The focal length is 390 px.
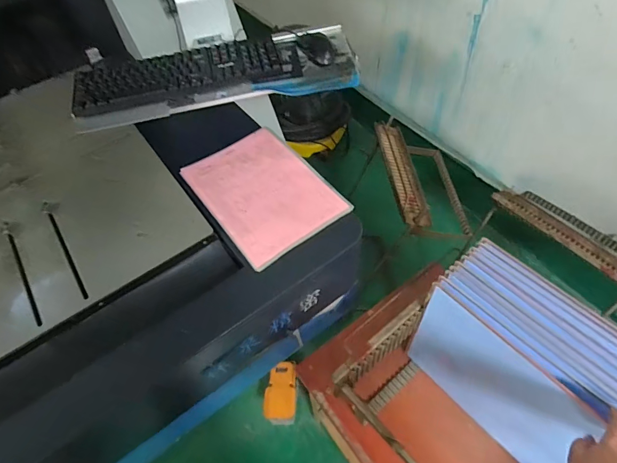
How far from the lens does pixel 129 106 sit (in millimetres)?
787

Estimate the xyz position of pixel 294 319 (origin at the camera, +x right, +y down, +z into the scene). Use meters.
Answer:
(-0.028, 0.169, 0.758)

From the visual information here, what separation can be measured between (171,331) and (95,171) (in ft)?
1.915

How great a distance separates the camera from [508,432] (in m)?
0.737

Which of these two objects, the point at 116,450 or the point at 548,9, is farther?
the point at 548,9

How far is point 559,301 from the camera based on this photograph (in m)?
0.610

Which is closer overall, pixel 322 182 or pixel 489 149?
pixel 322 182

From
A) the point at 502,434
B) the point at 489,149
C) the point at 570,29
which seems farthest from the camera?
the point at 489,149

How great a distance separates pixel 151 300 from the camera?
0.668 metres

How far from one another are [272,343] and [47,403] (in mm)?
376

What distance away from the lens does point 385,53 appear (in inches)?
65.87

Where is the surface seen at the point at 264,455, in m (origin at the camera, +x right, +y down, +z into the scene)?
(-0.141, 0.715, 1.253)

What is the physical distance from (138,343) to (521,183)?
1.349 m

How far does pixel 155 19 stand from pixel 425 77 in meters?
0.996

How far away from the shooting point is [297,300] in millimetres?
713

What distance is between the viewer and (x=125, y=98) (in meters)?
0.787

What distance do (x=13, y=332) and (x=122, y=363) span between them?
12.62 inches

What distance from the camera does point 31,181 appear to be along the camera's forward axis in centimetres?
85.0

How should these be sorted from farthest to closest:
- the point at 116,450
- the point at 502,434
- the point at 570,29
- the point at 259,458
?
the point at 259,458
the point at 570,29
the point at 502,434
the point at 116,450

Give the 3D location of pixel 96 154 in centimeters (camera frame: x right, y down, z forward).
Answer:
(-54.9, -19.8, 101.5)

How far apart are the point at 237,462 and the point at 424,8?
1640mm

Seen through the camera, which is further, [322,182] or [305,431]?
[305,431]

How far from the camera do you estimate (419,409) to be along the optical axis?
881mm
